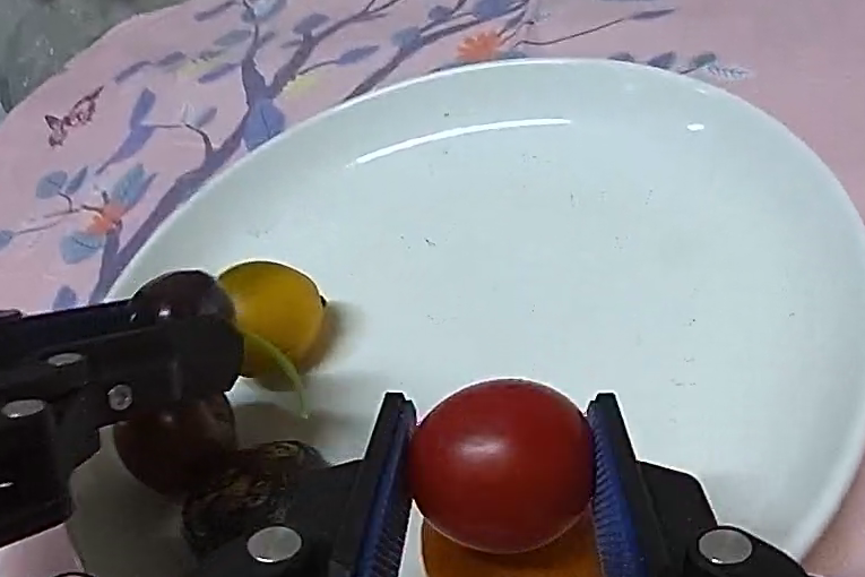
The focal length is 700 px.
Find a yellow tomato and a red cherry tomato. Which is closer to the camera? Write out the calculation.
Yellow tomato: pixel (278, 312), depth ~ 21.0 cm
Red cherry tomato: pixel (501, 465), depth ~ 10.0 cm
Depths: 10.0 < 21.0
Closer to the camera: red cherry tomato
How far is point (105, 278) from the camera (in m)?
0.298
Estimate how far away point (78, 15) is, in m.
1.119
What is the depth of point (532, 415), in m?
0.105
